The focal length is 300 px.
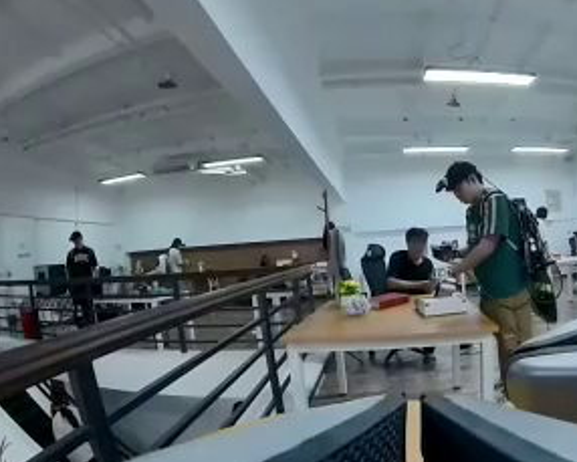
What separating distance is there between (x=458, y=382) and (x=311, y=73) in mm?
3526

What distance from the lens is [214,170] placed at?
6.14 metres

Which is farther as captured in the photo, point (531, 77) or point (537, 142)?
point (537, 142)

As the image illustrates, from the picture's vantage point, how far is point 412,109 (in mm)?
4647

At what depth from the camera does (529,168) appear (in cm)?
463.1

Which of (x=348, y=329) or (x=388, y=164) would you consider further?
(x=388, y=164)

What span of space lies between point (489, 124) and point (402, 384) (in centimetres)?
515.2

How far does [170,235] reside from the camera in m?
6.90

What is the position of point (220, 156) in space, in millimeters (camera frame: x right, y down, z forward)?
(-1372, -1462, 6362)

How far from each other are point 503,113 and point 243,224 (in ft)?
17.82

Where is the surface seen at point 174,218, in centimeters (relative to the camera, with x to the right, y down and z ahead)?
(-241.7, -25.8, 683.1)

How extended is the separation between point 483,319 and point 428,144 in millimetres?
5039

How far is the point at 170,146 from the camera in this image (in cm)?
608.1

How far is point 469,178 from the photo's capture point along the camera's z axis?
160.8 centimetres

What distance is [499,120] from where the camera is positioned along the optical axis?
4532 mm

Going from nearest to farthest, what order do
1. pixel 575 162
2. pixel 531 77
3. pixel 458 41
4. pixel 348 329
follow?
pixel 348 329 → pixel 531 77 → pixel 458 41 → pixel 575 162

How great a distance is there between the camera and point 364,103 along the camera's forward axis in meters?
4.61

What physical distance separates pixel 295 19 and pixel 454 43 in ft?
6.40

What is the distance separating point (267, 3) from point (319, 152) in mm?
2040

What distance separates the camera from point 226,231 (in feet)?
21.47

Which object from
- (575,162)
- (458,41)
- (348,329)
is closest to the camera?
(348,329)

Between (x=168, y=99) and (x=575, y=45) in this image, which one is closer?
(x=575, y=45)

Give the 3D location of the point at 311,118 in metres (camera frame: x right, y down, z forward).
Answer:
(0.209, -1.262, 3.399)
